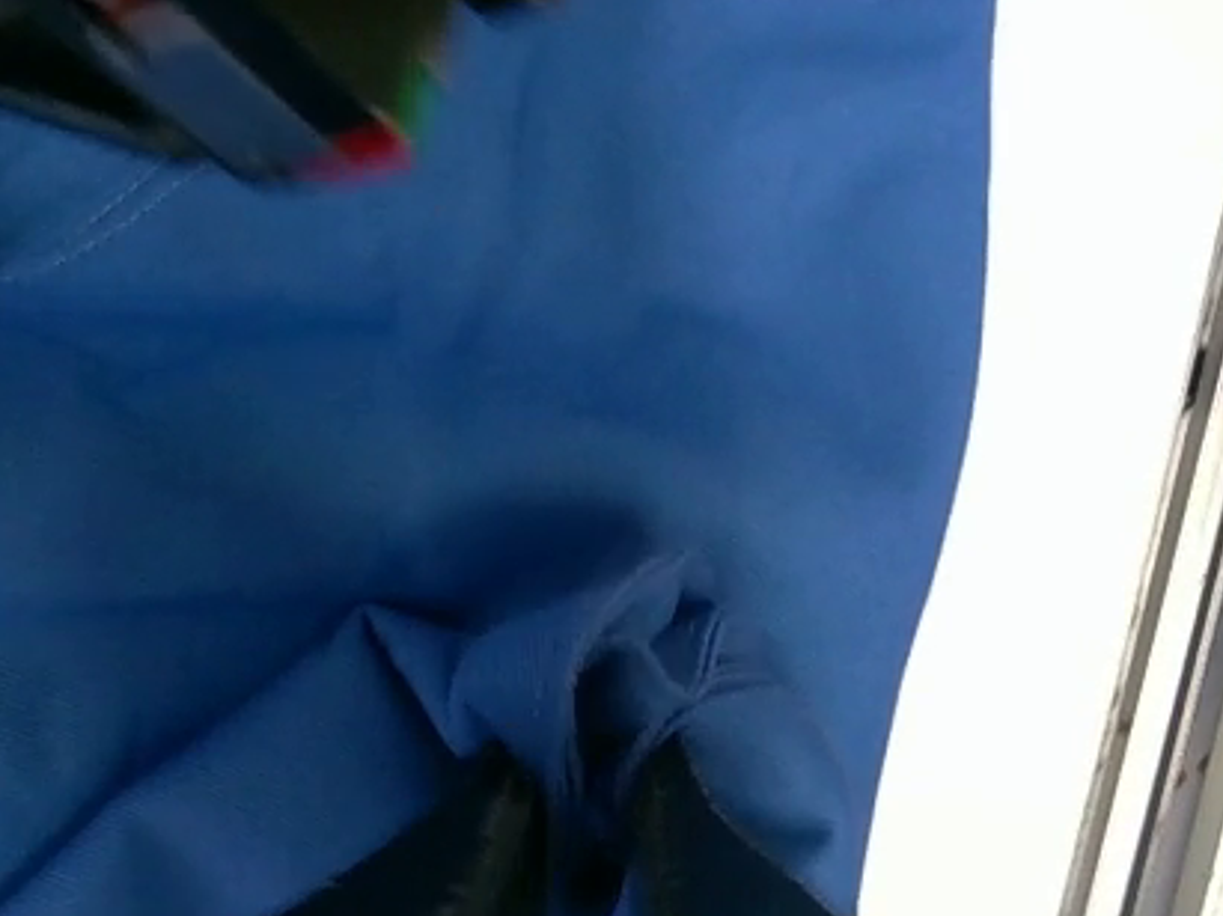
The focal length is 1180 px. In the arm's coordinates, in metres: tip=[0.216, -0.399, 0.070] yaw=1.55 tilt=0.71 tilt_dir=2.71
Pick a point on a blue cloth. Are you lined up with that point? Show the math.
Blue cloth: at (156, 510)
Where the gripper would land if it went straight down: (592, 720)
Error right in the image ≈ -0.053 m
Error up in the image ≈ 0.028 m
Image right, in the arm's axes = (cos(yaw), sin(yaw)) = (cos(1.55), sin(1.55)) = (0.021, 1.000)
Image up, in the arm's axes = (-sin(yaw), cos(yaw)) = (-1.000, 0.021)
Move = error right × image right + error up × image up = -0.053 × (0.021, 1.000) + 0.028 × (-1.000, 0.021) = (-0.029, -0.052) m
Goal = tip + move = (0.216, -0.399) + (-0.029, -0.052) = (0.187, -0.451) m
Distance to move = √((-0.029)² + (-0.052)²) = 0.060 m
Lined up (within 0.02 m)? 0.060 ≥ 0.02, so no
